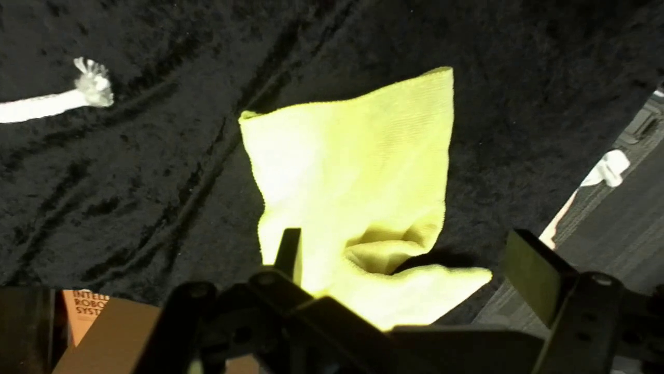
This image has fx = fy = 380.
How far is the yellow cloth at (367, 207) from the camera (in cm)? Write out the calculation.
Physical size: about 14.2 cm
Opposite edges: (257, 229), (444, 193)
Size in pixels = sqrt((444 - 257)^2 + (229 - 193)^2) = 190 px
Distance = focal length * physical size / size in pixels = 380 * 14.2 / 190 = 28.4 cm
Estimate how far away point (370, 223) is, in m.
0.294
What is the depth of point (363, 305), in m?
0.295
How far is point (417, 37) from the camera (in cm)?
23.9
